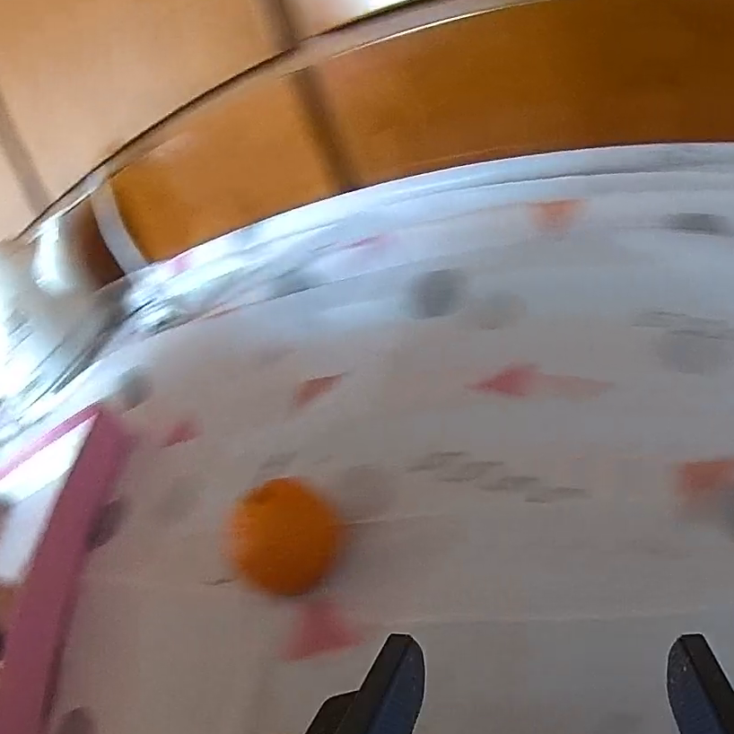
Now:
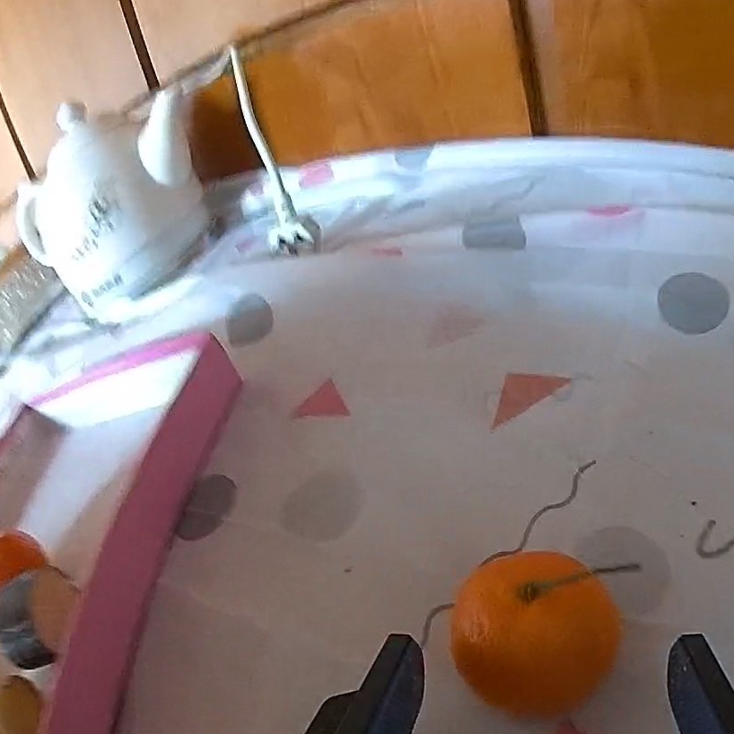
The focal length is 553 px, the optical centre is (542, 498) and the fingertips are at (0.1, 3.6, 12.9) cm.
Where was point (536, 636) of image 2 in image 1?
[271, 530]
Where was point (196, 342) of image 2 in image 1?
[93, 412]
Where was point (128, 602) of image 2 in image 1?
[57, 594]
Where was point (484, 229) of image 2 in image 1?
[289, 278]
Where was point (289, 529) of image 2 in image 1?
[160, 521]
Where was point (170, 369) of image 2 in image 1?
[74, 435]
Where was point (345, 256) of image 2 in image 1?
[193, 323]
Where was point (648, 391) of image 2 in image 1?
[398, 367]
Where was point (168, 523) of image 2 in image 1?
[82, 539]
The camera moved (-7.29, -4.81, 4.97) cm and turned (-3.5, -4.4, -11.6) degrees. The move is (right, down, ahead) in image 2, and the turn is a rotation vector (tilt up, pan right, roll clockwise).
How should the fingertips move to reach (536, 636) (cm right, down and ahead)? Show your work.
In image 1: (271, 530)
Lens distortion: too large to triangulate
Depth ≈ 11.8 cm
Right of the camera = (x - centre x) × depth / focal length = (536 - 542) × 11.8 / 553 = -0.1 cm
Down from the camera = (y - centre y) × depth / focal length = (636 - 498) × 11.8 / 553 = 2.9 cm
From the fingertips = (right, down, depth) - fingertips = (-0.1, 2.9, 11.8) - (0.1, 3.6, 12.9) = (-0.2, -0.7, -1.1) cm
Would closing now pinch that exact spot? yes
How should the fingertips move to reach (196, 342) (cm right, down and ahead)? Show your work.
In image 1: (93, 412)
Lens distortion: too large to triangulate
Depth ≈ 21.1 cm
Right of the camera ≈ -16.0 cm
Down from the camera ≈ -7.2 cm
From the fingertips = (right, down, depth) - fingertips = (-16.0, -7.2, 21.1) - (0.1, 3.6, 12.9) = (-16.1, -10.8, 8.2) cm
Would closing now pinch that exact spot? no
